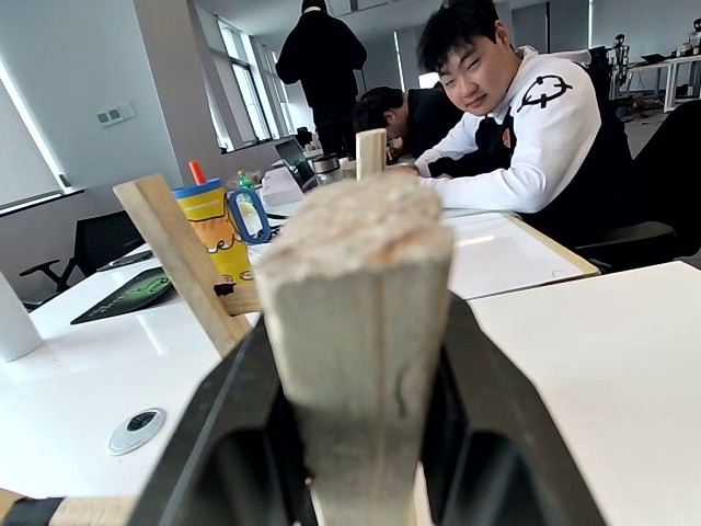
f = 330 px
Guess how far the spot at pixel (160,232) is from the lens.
22.1 cm, roughly.

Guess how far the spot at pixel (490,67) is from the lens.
77.8 cm, roughly.

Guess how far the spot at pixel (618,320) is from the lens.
33.1 cm, roughly.

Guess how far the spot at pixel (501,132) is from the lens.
86.4 cm, roughly.

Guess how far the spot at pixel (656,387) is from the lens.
25.7 cm, roughly.

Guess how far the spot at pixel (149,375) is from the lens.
44.2 cm, roughly.

